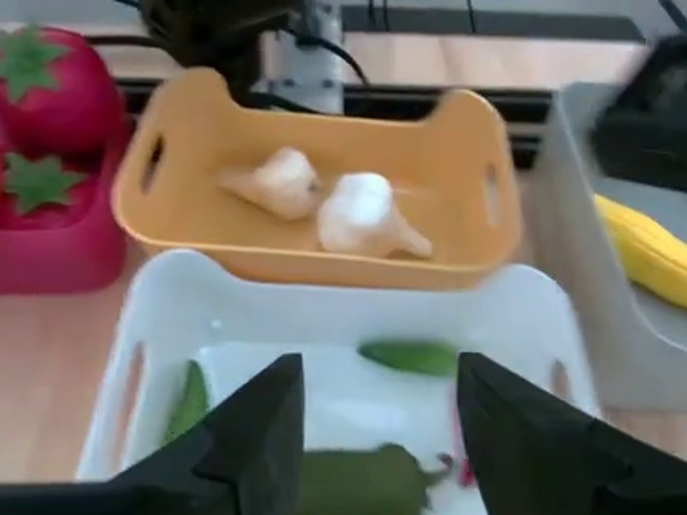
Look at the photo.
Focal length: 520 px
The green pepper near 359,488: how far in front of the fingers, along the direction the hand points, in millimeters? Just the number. 87
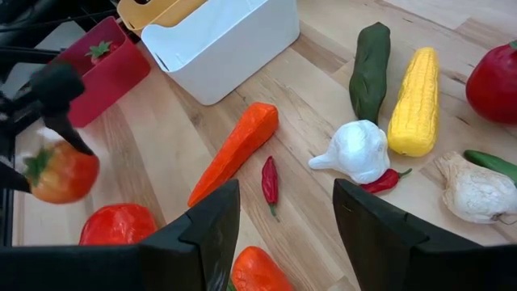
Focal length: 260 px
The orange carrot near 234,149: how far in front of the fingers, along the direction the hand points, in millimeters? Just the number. 177
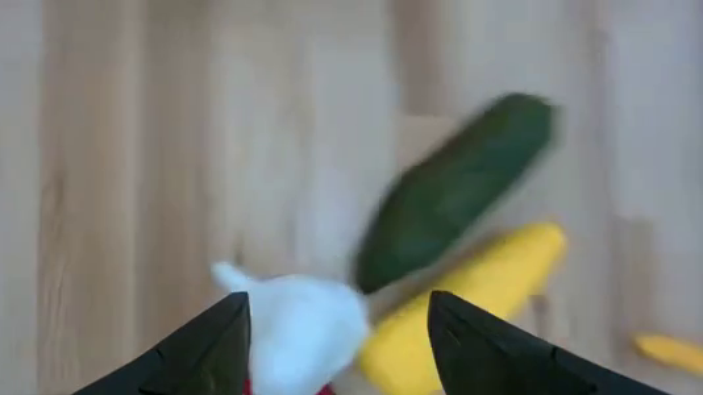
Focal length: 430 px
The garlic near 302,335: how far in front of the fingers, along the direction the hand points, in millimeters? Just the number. 44
